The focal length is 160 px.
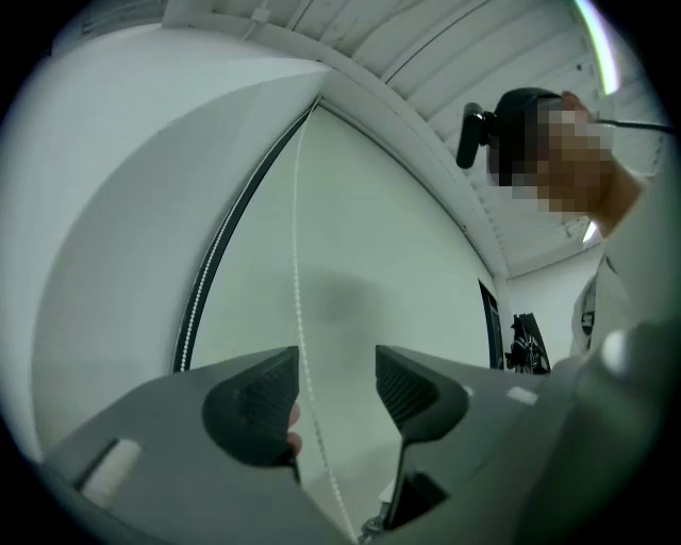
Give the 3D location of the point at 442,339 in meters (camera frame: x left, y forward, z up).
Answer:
(-0.358, 0.479, -0.238)

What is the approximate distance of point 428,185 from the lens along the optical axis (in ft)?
3.27

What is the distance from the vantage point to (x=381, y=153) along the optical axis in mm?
770

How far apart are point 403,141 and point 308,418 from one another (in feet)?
4.14

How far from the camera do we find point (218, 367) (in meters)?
0.05

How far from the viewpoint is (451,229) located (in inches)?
42.03

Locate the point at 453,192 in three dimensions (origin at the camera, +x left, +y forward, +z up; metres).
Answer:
(-0.911, 1.043, 0.630)

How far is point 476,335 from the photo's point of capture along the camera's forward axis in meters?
0.72

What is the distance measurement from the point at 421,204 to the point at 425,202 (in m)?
0.10

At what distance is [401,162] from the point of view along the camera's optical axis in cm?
87.3

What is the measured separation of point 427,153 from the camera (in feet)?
2.75

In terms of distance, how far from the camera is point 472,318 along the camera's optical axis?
0.76 metres

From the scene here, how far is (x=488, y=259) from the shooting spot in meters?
1.73

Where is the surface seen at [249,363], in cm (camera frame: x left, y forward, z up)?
(3.9, 5.8, -4.0)

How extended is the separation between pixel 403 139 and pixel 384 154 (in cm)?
18.3
